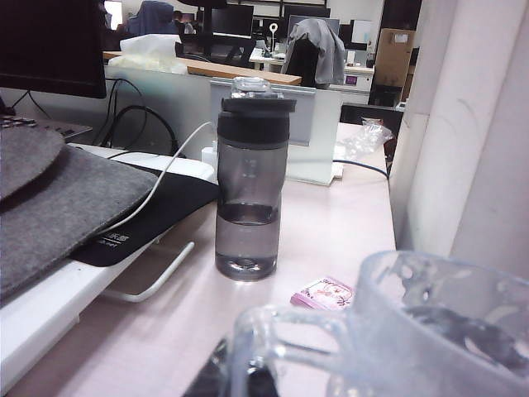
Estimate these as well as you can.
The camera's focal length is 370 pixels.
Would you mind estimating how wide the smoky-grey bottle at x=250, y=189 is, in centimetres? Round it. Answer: approximately 6 cm
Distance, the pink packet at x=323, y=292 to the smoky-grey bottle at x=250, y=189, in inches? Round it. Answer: approximately 5 in
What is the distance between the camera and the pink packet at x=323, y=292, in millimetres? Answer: approximately 380 mm
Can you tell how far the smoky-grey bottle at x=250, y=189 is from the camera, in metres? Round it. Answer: approximately 0.36 m
